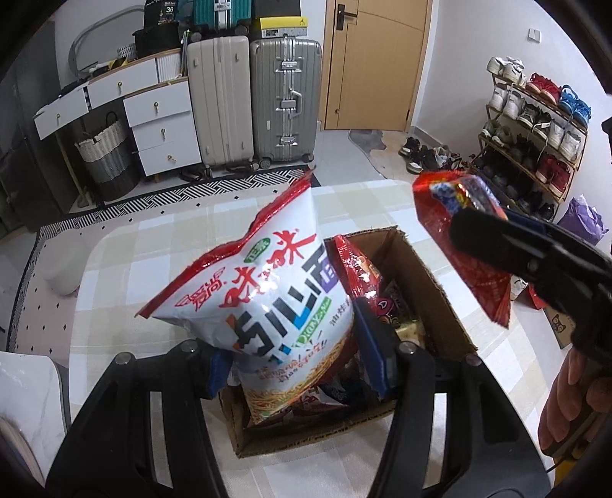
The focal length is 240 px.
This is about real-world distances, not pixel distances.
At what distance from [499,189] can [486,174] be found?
0.779 feet

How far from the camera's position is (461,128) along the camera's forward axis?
209.9 cm

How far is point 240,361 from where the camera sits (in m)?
0.084

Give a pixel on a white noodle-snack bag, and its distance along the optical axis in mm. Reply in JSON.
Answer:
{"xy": [264, 303], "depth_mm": 74}

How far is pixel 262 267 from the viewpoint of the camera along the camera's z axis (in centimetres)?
7.9

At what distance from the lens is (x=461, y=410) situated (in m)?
0.045

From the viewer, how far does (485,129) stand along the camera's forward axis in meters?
1.454

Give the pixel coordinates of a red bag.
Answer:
(358,268)

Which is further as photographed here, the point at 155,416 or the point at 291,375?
the point at 155,416

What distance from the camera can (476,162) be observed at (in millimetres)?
1782

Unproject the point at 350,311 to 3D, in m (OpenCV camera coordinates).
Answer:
(0.024, 0.034, 0.109)

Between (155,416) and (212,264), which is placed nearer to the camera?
(212,264)

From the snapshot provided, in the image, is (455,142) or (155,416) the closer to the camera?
(155,416)

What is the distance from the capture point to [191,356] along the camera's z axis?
68 mm

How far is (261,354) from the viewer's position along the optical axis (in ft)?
0.239

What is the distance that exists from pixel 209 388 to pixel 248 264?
45 mm

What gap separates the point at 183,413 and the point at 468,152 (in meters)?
3.072

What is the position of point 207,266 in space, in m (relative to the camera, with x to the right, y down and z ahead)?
(-0.034, 0.009, 0.080)

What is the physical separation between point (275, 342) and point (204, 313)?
0.026m
